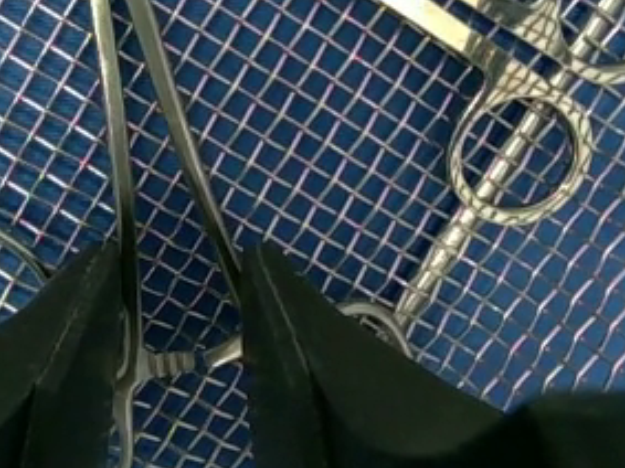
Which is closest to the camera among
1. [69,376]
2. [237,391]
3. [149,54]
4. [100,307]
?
[69,376]

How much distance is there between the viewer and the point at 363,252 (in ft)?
0.54

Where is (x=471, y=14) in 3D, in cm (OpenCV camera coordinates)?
(2.7, -3.8, 15.3)

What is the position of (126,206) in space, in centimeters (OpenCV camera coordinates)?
(-3.0, -0.4, 14.0)

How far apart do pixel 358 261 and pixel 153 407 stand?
0.05 meters

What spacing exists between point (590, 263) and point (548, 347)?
1.7 cm

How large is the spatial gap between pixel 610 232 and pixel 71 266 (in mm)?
98

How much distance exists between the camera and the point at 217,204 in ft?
0.49

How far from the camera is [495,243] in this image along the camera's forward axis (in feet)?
0.56

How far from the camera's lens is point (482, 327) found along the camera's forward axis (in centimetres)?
17.3

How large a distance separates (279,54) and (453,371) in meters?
0.07

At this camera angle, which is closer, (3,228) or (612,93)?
(3,228)

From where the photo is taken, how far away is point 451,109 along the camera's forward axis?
0.521 ft

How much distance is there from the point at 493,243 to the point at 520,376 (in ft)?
0.08

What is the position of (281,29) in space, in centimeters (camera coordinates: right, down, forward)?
(-0.5, -3.4, 14.5)

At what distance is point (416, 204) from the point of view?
6.43 inches

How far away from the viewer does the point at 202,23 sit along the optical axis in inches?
5.48

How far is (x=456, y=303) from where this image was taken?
171mm

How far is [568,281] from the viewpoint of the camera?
0.17 meters

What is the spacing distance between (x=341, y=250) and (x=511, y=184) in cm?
3.3

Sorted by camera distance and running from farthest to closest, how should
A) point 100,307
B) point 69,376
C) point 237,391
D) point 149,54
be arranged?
point 237,391, point 149,54, point 100,307, point 69,376

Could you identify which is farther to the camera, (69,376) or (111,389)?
(111,389)
